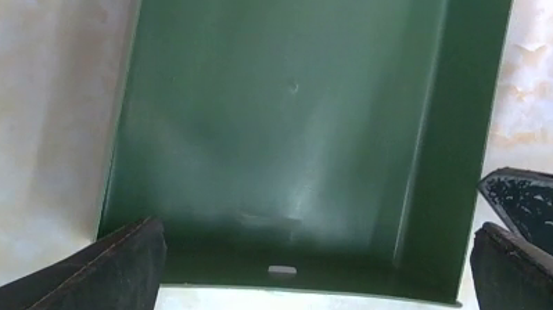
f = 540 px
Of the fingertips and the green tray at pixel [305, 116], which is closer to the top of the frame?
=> The green tray at pixel [305, 116]
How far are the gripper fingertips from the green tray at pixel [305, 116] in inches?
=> About 6.4in
